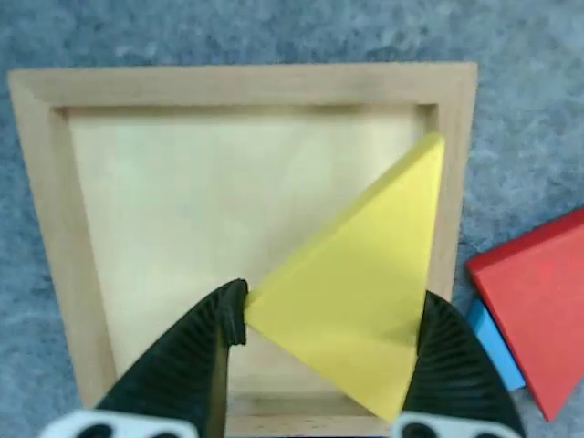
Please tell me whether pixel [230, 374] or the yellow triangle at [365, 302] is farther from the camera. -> pixel [230, 374]
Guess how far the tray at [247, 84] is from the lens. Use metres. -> 0.108
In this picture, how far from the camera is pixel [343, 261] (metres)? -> 0.102
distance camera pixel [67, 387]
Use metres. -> 0.160
